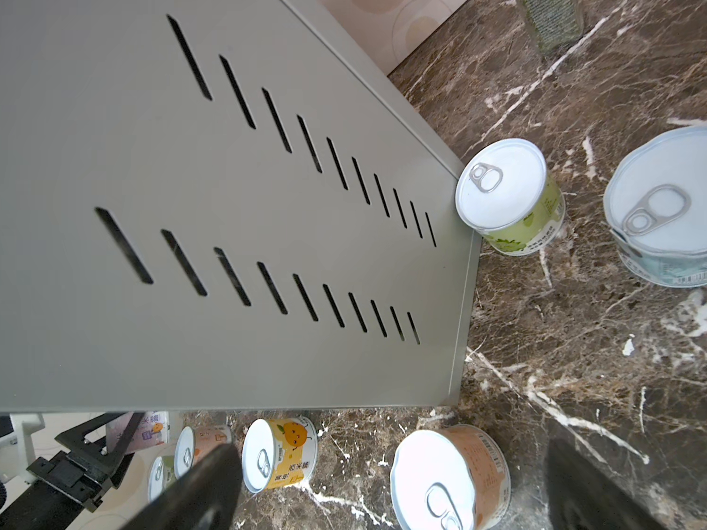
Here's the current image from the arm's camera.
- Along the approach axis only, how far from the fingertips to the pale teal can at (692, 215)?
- 10.5 cm
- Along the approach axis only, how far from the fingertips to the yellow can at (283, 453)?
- 18.4 cm
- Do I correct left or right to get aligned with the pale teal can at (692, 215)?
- right
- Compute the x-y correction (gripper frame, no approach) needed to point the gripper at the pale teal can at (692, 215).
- 16.7 cm right and 3.9 cm up
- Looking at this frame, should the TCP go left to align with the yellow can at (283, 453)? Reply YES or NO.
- YES
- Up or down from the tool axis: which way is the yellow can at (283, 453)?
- down
